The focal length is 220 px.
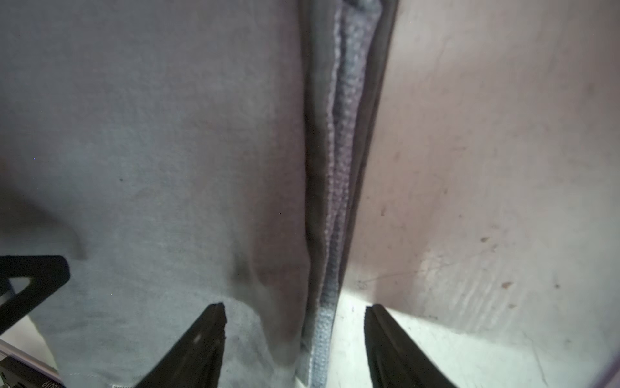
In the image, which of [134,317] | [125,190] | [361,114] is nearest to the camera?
[361,114]

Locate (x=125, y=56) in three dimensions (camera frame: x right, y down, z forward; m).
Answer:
(-0.068, -0.050, 0.084)

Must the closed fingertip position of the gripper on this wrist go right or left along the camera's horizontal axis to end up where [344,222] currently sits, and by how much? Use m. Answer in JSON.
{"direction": "right", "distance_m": 0.018}

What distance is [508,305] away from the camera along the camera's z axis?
0.285ft

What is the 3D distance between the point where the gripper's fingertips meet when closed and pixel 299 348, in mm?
40

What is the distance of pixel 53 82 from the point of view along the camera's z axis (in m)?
0.096

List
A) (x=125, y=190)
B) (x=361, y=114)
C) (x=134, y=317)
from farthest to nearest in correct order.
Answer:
(x=134, y=317)
(x=125, y=190)
(x=361, y=114)

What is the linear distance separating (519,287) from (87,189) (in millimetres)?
199

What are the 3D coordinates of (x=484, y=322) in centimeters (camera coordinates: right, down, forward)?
(7.7, 5.1, 9.1)

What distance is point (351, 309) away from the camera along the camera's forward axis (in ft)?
0.353

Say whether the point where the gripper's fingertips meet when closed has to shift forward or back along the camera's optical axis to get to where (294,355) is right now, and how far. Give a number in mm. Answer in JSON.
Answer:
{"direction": "forward", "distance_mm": 27}

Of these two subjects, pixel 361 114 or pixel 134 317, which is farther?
pixel 134 317

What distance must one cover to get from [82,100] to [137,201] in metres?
0.046

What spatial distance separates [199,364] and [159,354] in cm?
10.0

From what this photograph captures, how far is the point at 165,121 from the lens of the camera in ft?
0.284

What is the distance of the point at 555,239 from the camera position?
7.6 centimetres

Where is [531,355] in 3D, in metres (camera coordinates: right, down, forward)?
(0.096, 0.063, 0.091)

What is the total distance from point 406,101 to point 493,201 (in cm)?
4.6

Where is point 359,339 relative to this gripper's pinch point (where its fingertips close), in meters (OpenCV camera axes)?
(0.029, 0.019, 0.016)

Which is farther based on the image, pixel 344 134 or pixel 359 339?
pixel 359 339

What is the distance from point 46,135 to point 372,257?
16.5 centimetres

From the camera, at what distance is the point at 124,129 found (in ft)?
0.306

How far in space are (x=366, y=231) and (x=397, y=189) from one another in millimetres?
21

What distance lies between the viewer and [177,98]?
8.2 centimetres

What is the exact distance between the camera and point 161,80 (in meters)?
0.082

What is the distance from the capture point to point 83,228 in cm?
12.1

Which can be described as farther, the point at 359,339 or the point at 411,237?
the point at 359,339
